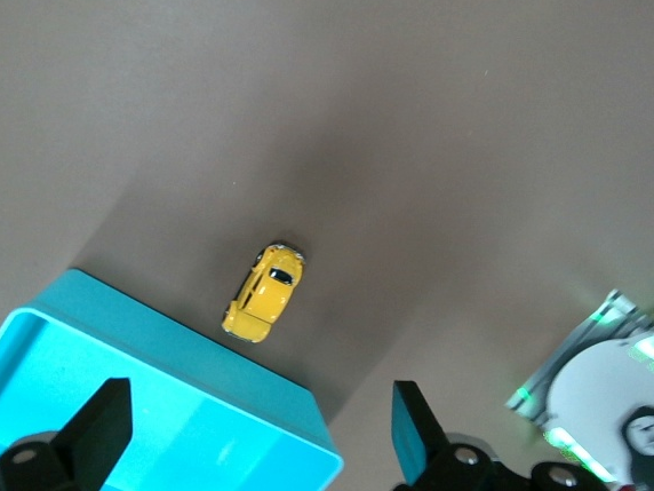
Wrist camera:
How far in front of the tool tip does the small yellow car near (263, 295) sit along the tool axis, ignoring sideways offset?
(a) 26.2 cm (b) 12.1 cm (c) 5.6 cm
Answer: a
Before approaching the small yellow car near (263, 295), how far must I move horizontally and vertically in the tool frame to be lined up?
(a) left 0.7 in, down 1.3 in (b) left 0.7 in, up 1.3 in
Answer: a
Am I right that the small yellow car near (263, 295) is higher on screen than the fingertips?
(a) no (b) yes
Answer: b
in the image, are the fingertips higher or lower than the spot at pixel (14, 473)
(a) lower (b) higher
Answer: b
